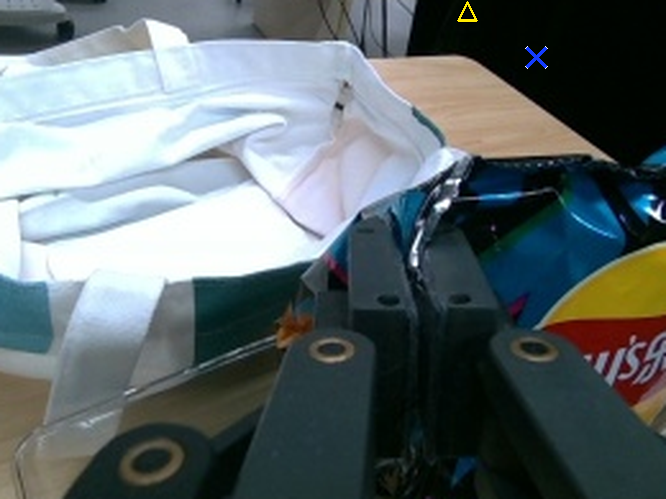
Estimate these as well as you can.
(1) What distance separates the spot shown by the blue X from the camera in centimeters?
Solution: approx. 152.7 cm
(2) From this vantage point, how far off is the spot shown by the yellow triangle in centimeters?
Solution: approx. 145.5 cm
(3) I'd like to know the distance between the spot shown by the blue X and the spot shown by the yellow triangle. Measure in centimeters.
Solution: approx. 24.4 cm
